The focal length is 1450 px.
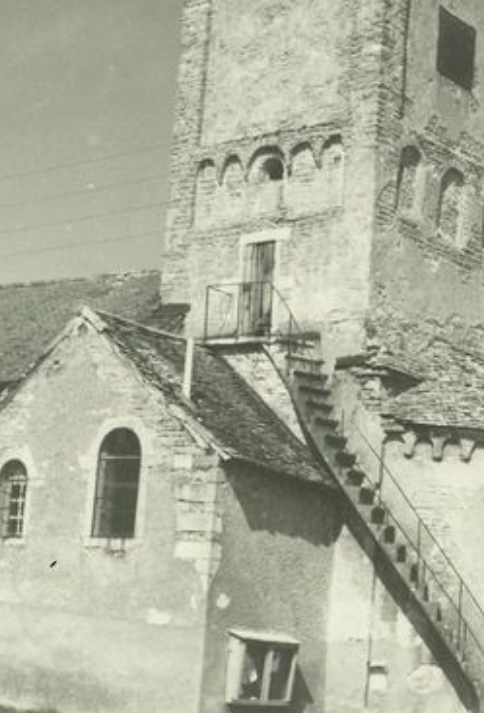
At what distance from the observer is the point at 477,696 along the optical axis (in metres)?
23.4

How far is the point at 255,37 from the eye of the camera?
2918 cm

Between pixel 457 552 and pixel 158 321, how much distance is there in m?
8.23

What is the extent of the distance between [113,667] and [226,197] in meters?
10.4

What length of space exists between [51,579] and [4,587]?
1.10 meters

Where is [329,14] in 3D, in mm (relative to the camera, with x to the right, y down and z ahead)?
(1724, -6737, 28108)

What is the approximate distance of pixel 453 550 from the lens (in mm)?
24485

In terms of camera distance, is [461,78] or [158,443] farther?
[461,78]

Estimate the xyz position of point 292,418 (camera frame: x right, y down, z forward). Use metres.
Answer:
(0.90, 1.10, 25.84)

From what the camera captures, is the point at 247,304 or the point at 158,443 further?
the point at 247,304

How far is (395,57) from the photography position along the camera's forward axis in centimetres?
2754

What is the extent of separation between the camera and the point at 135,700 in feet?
72.5

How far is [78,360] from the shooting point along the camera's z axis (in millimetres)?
23970

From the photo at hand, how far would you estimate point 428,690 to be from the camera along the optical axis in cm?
2373

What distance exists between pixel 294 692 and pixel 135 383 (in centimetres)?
562

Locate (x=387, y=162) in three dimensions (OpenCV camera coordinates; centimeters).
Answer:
(275, -366, 2710)

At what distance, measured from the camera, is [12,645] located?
78.2ft

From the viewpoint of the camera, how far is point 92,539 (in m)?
23.2

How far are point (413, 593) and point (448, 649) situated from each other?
1.04 m

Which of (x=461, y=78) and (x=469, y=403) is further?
(x=461, y=78)

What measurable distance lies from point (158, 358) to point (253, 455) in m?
2.57
